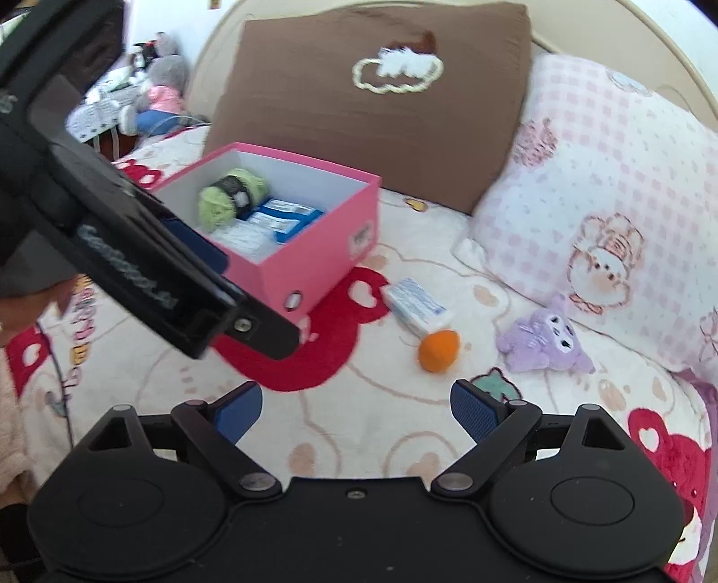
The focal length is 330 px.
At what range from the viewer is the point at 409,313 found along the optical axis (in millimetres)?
371

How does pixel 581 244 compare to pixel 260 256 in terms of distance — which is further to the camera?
pixel 260 256

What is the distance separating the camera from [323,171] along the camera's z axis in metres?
0.428

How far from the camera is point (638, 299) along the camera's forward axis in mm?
317

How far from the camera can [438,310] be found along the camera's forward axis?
0.371m

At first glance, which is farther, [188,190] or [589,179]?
[188,190]

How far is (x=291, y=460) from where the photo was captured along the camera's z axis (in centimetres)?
27.0

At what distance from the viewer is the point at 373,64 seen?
1.416ft

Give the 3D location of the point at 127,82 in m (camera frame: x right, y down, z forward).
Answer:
(-1.014, -1.014, 0.957)

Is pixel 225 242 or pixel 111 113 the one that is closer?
pixel 225 242

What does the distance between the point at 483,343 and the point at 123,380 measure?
0.411 meters

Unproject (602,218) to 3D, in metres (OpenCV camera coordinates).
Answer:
(0.317, -0.118, 0.329)

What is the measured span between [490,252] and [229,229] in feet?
1.194

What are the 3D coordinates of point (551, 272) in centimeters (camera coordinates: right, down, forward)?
(25.0, -4.9, 37.1)

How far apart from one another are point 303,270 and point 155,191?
28.4cm

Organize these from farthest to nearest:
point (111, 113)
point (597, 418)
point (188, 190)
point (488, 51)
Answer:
point (111, 113)
point (188, 190)
point (488, 51)
point (597, 418)

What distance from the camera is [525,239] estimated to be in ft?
1.241

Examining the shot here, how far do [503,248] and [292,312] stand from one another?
274mm

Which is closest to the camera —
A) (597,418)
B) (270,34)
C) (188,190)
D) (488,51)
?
(597,418)

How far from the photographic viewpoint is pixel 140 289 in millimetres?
74

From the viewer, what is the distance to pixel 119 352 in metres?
0.328

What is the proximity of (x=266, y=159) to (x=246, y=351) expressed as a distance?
30.9cm

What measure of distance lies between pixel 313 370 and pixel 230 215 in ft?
0.903
